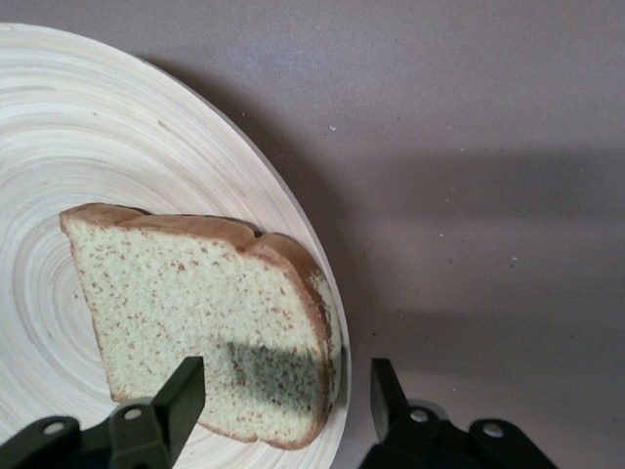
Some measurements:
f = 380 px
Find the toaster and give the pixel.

I'd need a view that shows the toaster, and this one doesn't.

At what distance from the camera does the plate at 88,146 appear? A rough figure will do. Use a full sentence.

The distance from the camera to the plate at 88,146 is 181 millimeters.

